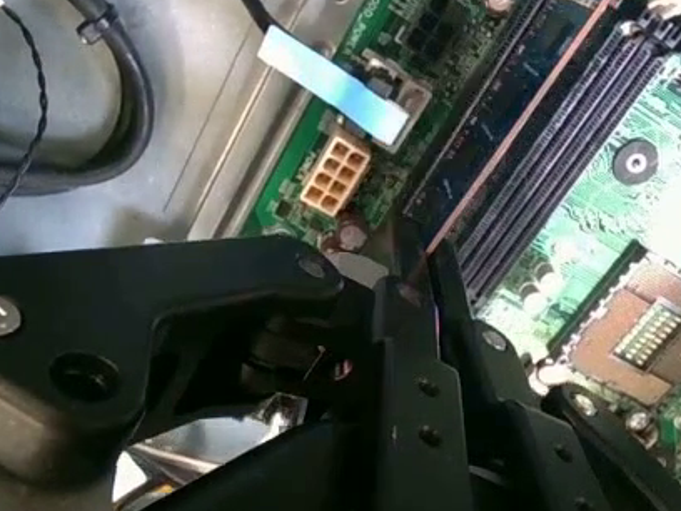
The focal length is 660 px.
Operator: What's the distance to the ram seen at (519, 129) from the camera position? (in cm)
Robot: 15.9 cm
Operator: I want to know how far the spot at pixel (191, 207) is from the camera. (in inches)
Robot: 7.5 in
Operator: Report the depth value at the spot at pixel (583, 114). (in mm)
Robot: 158 mm
